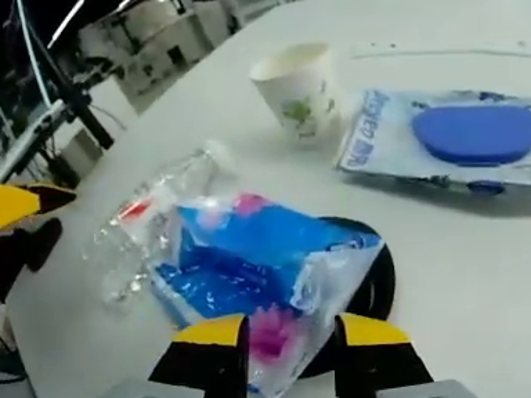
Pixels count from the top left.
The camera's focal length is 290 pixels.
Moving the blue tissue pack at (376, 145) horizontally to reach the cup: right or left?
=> left
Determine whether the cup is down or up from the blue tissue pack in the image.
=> up
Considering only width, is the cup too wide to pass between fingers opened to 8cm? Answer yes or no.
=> no
